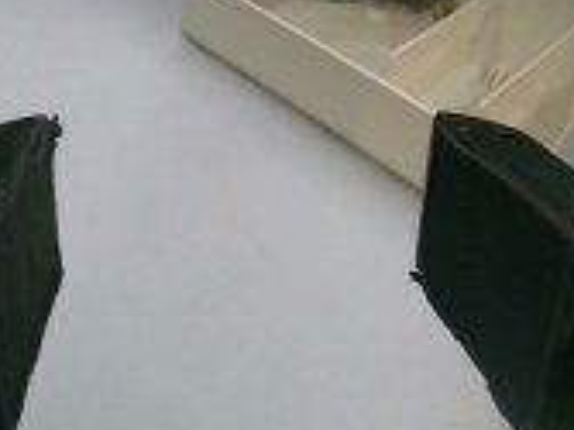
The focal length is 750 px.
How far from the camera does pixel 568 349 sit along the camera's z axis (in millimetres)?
84

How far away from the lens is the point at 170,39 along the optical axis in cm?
43.6

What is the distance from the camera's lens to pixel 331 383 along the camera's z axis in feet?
1.00

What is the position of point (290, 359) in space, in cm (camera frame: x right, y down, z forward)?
(0.0, 5.9, 30.6)

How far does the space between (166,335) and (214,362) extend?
0.02 m

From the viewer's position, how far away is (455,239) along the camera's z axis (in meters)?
0.10

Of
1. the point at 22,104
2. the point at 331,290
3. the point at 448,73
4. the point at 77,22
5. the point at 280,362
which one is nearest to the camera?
the point at 280,362

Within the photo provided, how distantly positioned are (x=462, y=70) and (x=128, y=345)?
0.28 m

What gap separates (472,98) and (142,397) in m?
0.29

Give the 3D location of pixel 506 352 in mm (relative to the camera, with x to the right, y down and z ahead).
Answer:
(26, 16, 92)

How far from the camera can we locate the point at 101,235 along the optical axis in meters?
0.32

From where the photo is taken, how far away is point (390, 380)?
0.31m

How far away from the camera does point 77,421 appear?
262 mm

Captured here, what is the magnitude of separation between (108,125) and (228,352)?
0.14 meters

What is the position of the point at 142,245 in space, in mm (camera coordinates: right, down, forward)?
(-64, 14, 325)

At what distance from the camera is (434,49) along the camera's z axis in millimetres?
415

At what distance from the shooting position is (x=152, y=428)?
0.27 meters

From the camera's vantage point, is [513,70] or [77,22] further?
[513,70]

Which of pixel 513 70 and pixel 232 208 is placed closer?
pixel 232 208

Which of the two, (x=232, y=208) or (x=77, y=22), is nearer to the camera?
(x=232, y=208)

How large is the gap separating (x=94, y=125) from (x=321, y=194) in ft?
0.39

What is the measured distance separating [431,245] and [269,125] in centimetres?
30.4

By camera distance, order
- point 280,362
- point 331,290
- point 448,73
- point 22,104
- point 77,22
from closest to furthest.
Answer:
point 280,362 < point 331,290 < point 22,104 < point 77,22 < point 448,73
